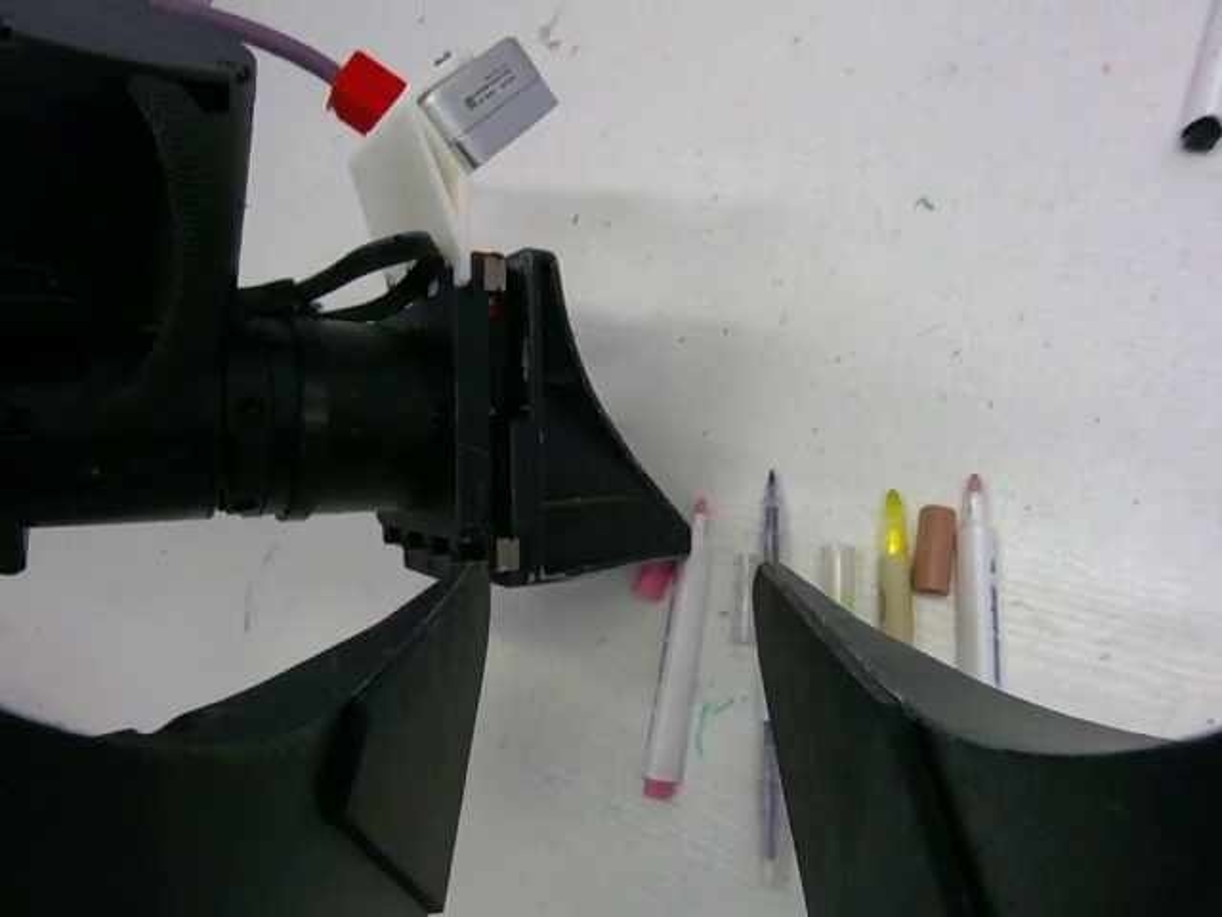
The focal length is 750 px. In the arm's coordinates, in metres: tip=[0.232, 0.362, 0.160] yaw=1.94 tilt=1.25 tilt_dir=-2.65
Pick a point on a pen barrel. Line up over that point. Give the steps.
Pen barrel: pixel (892, 564)
Going straight down, the gripper lands at: (758, 646)
Offset right in the image ~ 0.050 m
Offset up in the image ~ 0.025 m
Image right, in the arm's axes = (cos(yaw), sin(yaw)) = (cos(1.94), sin(1.94)) = (-0.361, 0.933)
Image up, in the arm's axes = (-sin(yaw), cos(yaw)) = (-0.933, -0.361)
Move = offset right * image right + offset up * image up = 0.050 * (-0.361, 0.933) + 0.025 * (-0.933, -0.361) = (-0.041, 0.038) m
New position = tip + move = (0.232, 0.362) + (-0.041, 0.038) = (0.191, 0.400) m
Length of the move = sqrt((-0.041)**2 + 0.038**2) = 0.056 m
Lined up already (within 0.02 m)? 0.056 >= 0.02, so no
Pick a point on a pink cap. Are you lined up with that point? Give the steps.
Pink cap: pixel (652, 583)
Going straight down, the gripper lands at: (758, 646)
Offset right in the image ~ -0.039 m
Offset up in the image ~ 0.025 m
Image right, in the arm's axes = (cos(yaw), sin(yaw)) = (cos(1.94), sin(1.94)) = (-0.361, 0.933)
Image up, in the arm's axes = (-sin(yaw), cos(yaw)) = (-0.933, -0.361)
Move = offset right * image right + offset up * image up = -0.039 * (-0.361, 0.933) + 0.025 * (-0.933, -0.361) = (-0.009, -0.045) m
New position = tip + move = (0.232, 0.362) + (-0.009, -0.045) = (0.223, 0.317) m
Length of the move = sqrt((-0.009)**2 + (-0.045)**2) = 0.046 m
Lined up (within 0.02 m)? 0.046 >= 0.02, so no
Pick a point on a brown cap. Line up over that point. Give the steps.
Brown cap: pixel (936, 526)
Going straight down, the gripper lands at: (758, 646)
Offset right in the image ~ 0.067 m
Offset up in the image ~ 0.036 m
Image right, in the arm's axes = (cos(yaw), sin(yaw)) = (cos(1.94), sin(1.94)) = (-0.361, 0.933)
Image up, in the arm's axes = (-sin(yaw), cos(yaw)) = (-0.933, -0.361)
Move = offset right * image right + offset up * image up = 0.067 * (-0.361, 0.933) + 0.036 * (-0.933, -0.361) = (-0.058, 0.050) m
New position = tip + move = (0.232, 0.362) + (-0.058, 0.050) = (0.174, 0.412) m
Length of the move = sqrt((-0.058)**2 + 0.050**2) = 0.077 m
Lined up already (within 0.02 m)? 0.077 >= 0.02, so no
